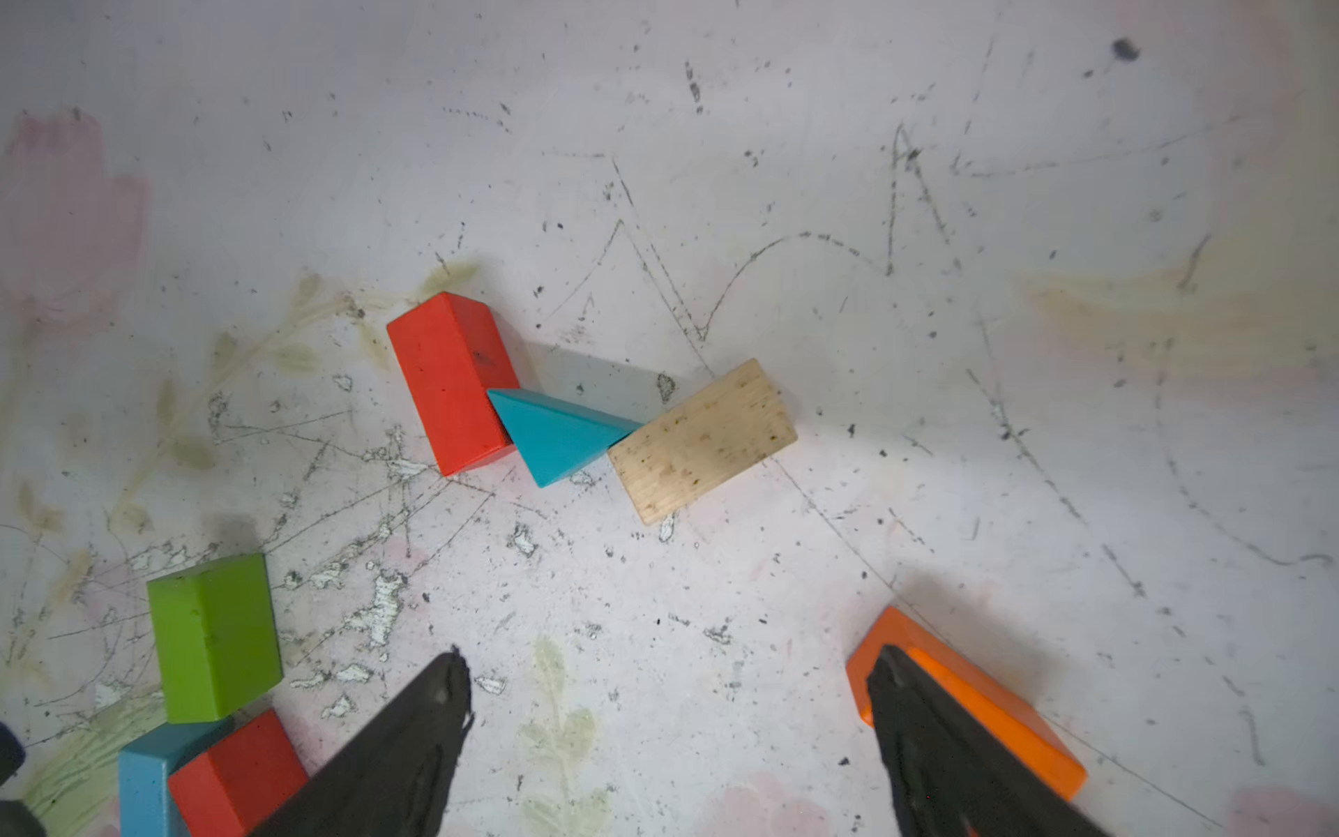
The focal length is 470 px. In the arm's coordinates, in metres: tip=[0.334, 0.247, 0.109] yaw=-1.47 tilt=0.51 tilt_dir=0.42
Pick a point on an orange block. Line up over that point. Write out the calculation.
Orange block: pixel (453, 358)
Spot straight below the gripper: (706, 552)
Offset right in the image ≈ -0.092 m
Offset up in the image ≈ 0.070 m
Image right, in the arm's axes = (cos(yaw), sin(yaw)) = (cos(-1.47), sin(-1.47)) = (0.101, -0.995)
Image up, in the arm's axes = (-sin(yaw), cos(yaw)) = (0.995, 0.101)
Move = offset right * image right + offset up * image up = -0.092 * (0.101, -0.995) + 0.070 * (0.995, 0.101) = (0.060, 0.099) m
New position = tip + move = (0.334, 0.247) + (0.060, 0.099) = (0.394, 0.346) m
Distance to move = sqrt(0.060^2 + 0.099^2) = 0.116 m
Lined up before the move (within 0.02 m)? 0.116 >= 0.02, so no
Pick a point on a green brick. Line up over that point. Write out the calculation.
Green brick: pixel (211, 612)
Spot straight below the gripper: (706, 552)
Offset right in the image ≈ -0.218 m
Offset up in the image ≈ -0.032 m
Image right, in the arm's axes = (cos(yaw), sin(yaw)) = (cos(-1.47), sin(-1.47)) = (0.101, -0.995)
Image up, in the arm's axes = (-sin(yaw), cos(yaw)) = (0.995, 0.101)
Move = offset right * image right + offset up * image up = -0.218 * (0.101, -0.995) + (-0.032) * (0.995, 0.101) = (-0.054, 0.214) m
New position = tip + move = (0.334, 0.247) + (-0.054, 0.214) = (0.280, 0.461) m
Distance to move = sqrt((-0.054)^2 + 0.214^2) = 0.221 m
Lined up before the move (within 0.02 m)? 0.221 >= 0.02, so no
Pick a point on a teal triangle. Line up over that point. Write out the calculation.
Teal triangle: pixel (560, 434)
Spot straight below the gripper: (706, 552)
Offset right in the image ≈ -0.050 m
Offset up in the image ≈ 0.044 m
Image right, in the arm's axes = (cos(yaw), sin(yaw)) = (cos(-1.47), sin(-1.47)) = (0.101, -0.995)
Image up, in the arm's axes = (-sin(yaw), cos(yaw)) = (0.995, 0.101)
Move = offset right * image right + offset up * image up = -0.050 * (0.101, -0.995) + 0.044 * (0.995, 0.101) = (0.039, 0.054) m
New position = tip + move = (0.334, 0.247) + (0.039, 0.054) = (0.373, 0.301) m
Distance to move = sqrt(0.039^2 + 0.054^2) = 0.067 m
Lined up before the move (within 0.02 m)? 0.067 >= 0.02, so no
